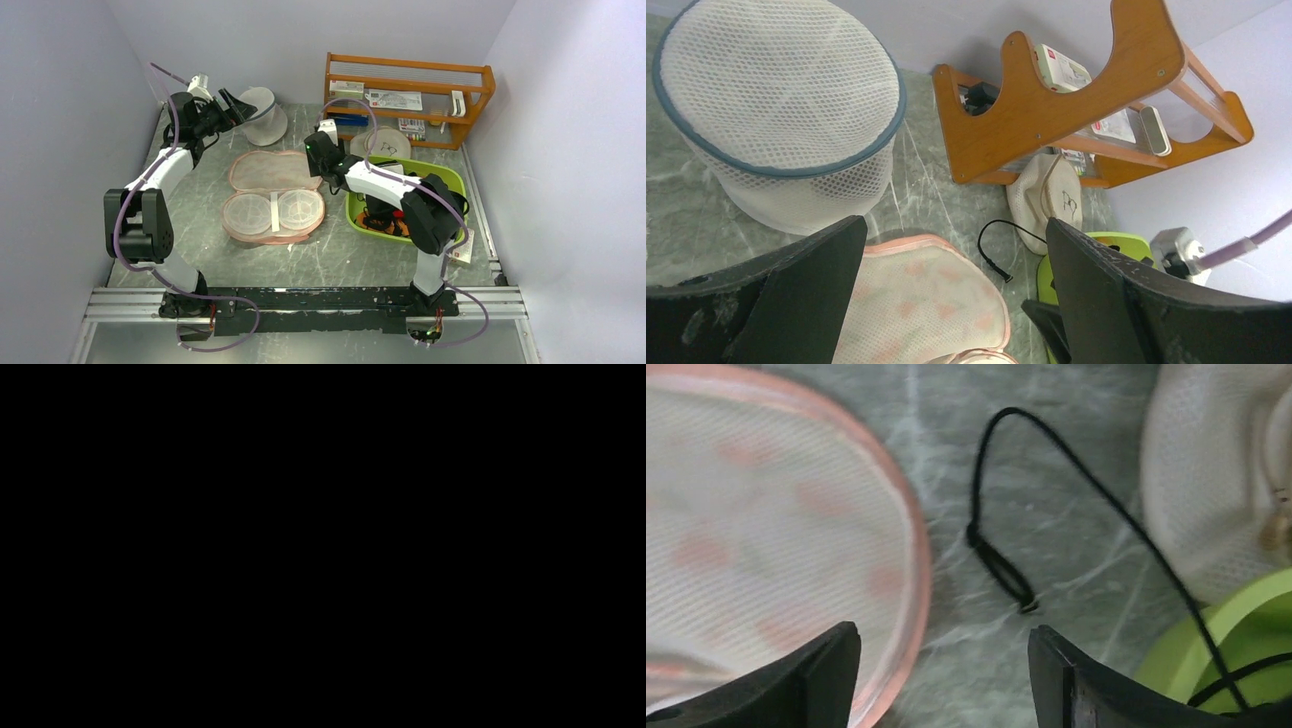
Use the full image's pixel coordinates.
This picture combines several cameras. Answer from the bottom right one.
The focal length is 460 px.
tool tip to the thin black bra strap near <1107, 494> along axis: 0.110 m.
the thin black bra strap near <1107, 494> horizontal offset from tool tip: Right: 0.084 m.
